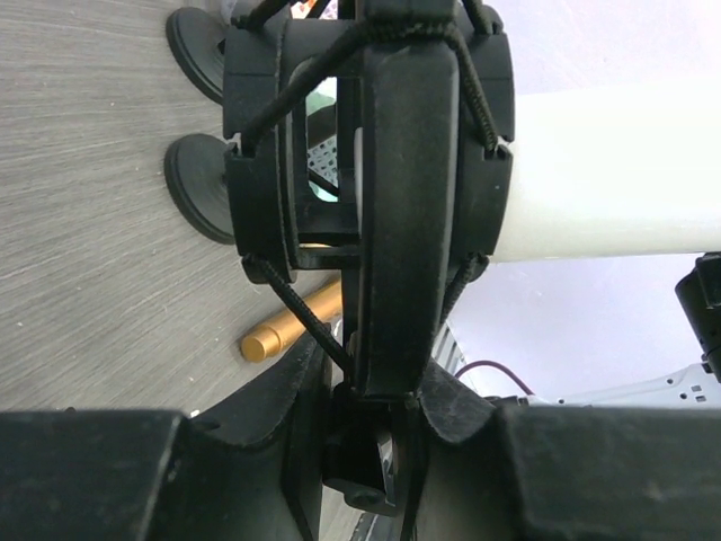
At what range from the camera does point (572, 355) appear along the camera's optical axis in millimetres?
825

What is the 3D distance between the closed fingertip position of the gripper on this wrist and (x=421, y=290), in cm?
7.4

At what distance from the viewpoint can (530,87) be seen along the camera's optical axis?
0.715m

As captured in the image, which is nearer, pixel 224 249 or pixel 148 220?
pixel 148 220

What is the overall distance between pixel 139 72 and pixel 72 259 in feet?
0.686

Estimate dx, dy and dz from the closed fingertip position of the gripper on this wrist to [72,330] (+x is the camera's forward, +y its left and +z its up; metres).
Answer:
(0.153, 0.178, -0.019)

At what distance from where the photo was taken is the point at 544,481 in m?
0.033

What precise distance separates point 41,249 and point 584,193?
1.046ft

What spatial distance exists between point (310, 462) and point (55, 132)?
34.2 cm

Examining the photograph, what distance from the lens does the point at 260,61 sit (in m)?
0.087

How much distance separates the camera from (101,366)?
1.015ft

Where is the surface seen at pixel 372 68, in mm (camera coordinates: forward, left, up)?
(66, -2, 27)

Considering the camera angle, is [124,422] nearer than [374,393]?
Yes

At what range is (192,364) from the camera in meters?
0.370

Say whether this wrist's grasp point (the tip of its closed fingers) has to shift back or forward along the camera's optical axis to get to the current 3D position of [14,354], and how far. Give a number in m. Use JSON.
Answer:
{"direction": "forward", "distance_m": 0.120}

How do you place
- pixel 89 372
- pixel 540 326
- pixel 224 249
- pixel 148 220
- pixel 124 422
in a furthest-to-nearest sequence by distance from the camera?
pixel 540 326 > pixel 224 249 > pixel 148 220 > pixel 89 372 > pixel 124 422

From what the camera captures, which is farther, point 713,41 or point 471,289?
point 471,289

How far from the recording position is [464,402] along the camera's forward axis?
0.084 m

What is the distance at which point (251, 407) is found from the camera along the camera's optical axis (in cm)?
8.2

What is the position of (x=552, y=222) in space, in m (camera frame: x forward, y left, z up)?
(0.107, -0.042, 0.011)

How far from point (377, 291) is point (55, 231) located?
31.4 cm

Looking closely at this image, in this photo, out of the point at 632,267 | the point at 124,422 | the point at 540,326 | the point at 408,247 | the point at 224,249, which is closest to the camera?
the point at 124,422

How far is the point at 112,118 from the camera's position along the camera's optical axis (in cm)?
39.2

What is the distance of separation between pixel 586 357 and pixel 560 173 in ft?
2.664

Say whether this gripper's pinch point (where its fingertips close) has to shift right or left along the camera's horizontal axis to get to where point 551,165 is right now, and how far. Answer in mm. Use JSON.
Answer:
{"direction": "right", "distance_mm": 41}

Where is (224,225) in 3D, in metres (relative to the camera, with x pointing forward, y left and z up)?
(0.438, 0.122, 0.040)
